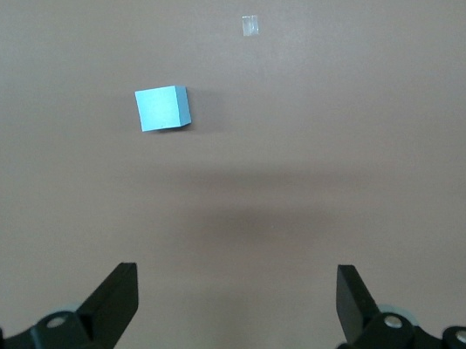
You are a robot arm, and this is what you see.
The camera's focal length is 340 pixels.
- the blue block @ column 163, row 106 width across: 7.4 cm
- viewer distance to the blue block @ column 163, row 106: 49.9 cm
